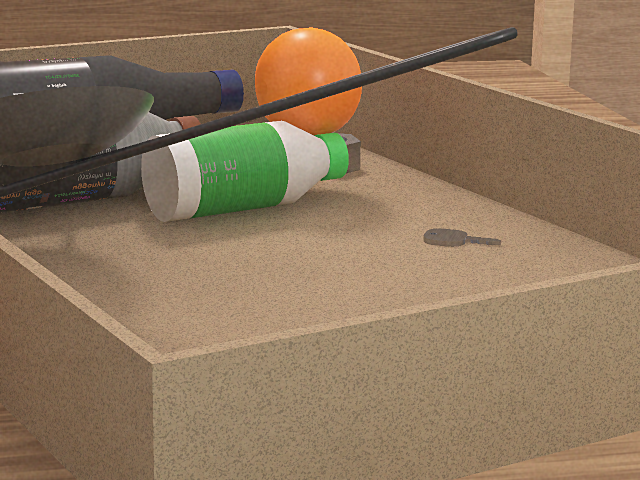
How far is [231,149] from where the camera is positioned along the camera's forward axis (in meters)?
0.955

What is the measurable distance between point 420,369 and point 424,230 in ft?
1.154

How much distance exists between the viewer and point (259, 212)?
0.986 m

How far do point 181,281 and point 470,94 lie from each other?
10.73 inches

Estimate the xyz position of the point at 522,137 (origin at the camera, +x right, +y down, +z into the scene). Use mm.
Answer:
(127, -64, 986)

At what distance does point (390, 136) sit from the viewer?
111.7 centimetres

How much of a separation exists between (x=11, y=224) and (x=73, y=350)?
1.176 ft

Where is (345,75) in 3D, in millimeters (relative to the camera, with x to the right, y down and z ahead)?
(16, -105, 998)

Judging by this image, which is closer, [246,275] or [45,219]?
[246,275]

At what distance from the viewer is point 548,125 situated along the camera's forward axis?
962 millimetres

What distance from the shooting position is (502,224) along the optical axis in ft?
3.179

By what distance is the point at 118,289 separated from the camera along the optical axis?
33.06 inches

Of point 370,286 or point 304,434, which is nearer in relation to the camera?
point 304,434

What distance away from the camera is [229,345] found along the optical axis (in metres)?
0.563

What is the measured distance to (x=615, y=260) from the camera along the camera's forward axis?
0.903m

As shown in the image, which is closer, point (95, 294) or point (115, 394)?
point (115, 394)

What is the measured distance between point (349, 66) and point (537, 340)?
402 mm
